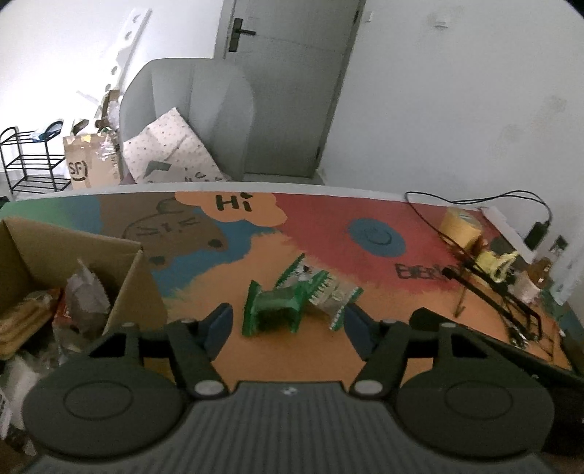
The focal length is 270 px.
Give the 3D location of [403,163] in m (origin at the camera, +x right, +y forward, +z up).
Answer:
(0.524, 1.128, 0.366)

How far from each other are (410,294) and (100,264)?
0.330 metres

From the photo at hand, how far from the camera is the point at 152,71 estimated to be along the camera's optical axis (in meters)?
0.696

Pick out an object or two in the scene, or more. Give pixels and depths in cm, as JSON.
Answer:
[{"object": "yellow tape roll", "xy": [460, 226], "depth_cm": 40.3}, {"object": "grey armchair", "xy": [189, 113], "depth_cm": 81.9}, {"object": "cardboard box", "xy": [135, 276], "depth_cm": 13.9}]

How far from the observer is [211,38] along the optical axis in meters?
1.247

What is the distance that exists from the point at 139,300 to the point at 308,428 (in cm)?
13.7

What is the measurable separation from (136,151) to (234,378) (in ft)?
2.594

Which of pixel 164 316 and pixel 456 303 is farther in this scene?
pixel 456 303

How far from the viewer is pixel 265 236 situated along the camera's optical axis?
1.127 ft

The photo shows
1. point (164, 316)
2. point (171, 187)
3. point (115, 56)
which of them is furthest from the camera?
point (115, 56)

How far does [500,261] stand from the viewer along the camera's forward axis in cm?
34.7

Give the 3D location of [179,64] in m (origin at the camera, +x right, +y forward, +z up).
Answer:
(-0.382, 0.738, 0.626)

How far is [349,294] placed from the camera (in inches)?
10.76

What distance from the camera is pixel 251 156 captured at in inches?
74.15

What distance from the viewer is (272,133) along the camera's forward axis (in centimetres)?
180.2

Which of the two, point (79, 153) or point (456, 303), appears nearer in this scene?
point (456, 303)

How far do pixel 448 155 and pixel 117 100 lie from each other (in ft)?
5.643

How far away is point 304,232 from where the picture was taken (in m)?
0.365
